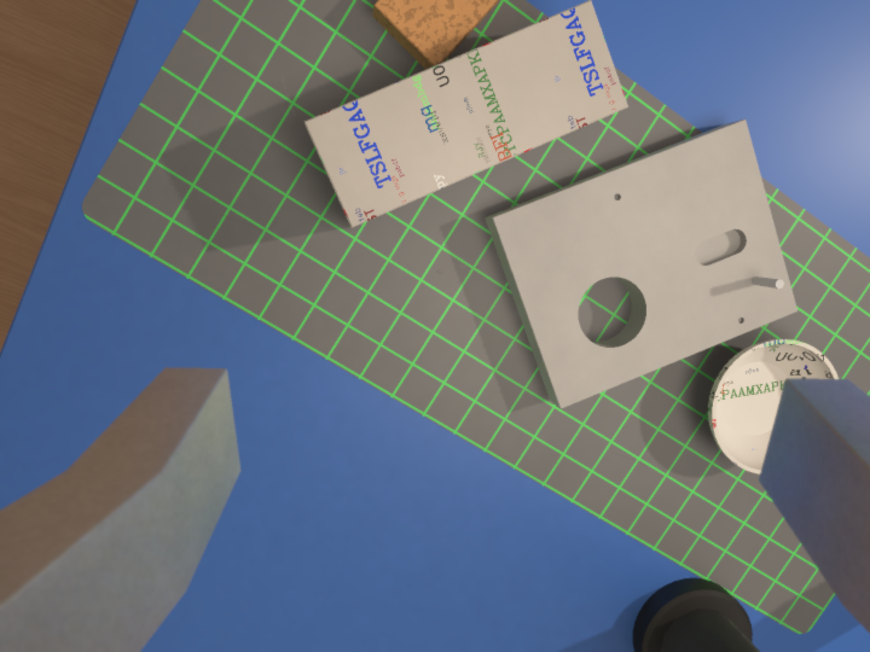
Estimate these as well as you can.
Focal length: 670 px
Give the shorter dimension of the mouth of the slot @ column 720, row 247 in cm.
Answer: around 1.7 centimeters
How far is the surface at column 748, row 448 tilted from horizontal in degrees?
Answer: around 44 deg
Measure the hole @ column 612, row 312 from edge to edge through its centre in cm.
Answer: around 4.9 centimeters
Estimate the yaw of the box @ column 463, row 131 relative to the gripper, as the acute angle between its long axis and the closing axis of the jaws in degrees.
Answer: around 24 deg
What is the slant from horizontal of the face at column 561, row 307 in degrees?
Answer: around 0 deg
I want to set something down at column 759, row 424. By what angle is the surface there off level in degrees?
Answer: around 0 deg
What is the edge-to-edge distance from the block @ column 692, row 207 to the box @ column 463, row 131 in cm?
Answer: around 3.0 centimeters
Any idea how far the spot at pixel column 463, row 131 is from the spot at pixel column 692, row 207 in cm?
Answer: around 17.5 centimeters
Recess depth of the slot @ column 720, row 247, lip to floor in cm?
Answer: around 0.7 centimeters
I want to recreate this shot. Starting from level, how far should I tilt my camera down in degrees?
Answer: around 79 deg
